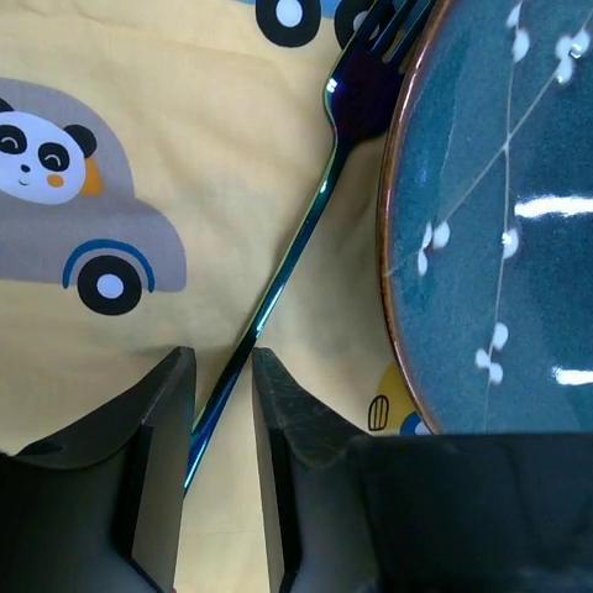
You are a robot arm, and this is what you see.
Give me the range from the camera to the fork. Report lengths in mm. Just the number.
138
Question for the scene: gripper goes 84 millimetres ahead in its facing direction — is the plate at column 505, row 197 still beyond it?
Nope.
The fork - right of the hand or not?
Yep.
For alignment with the plate at column 505, row 197, what lateral step should the arm take? Report lengths in mm. Just the number. Positive means left.
-88
